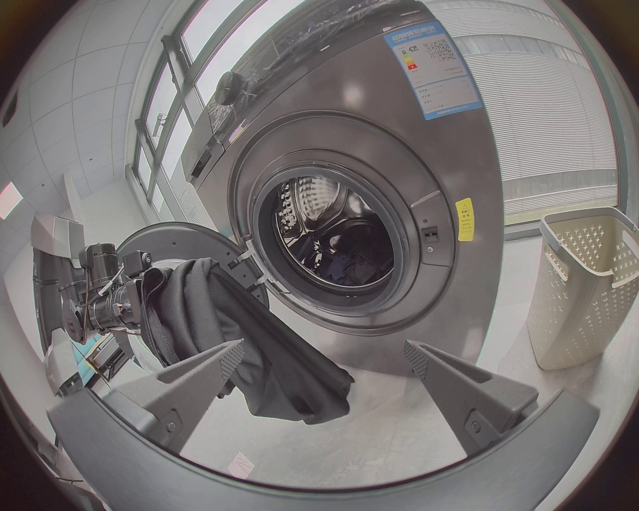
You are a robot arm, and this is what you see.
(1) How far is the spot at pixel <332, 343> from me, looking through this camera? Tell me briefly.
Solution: Close to 49.7 cm.
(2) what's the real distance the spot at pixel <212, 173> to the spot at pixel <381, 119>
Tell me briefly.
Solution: It comes to 35.2 cm.
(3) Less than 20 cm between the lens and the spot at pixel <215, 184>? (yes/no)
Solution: No.
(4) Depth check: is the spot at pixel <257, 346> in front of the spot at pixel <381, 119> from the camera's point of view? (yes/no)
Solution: No.
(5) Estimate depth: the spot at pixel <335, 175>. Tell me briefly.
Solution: Its depth is about 22.0 cm.
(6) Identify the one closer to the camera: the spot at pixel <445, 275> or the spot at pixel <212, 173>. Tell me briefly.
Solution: The spot at pixel <445, 275> is nearer.
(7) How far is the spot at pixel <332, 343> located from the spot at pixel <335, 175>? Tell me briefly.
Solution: Straight line: 47.1 cm.
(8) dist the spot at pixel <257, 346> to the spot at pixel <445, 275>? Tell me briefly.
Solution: Close to 28.5 cm.
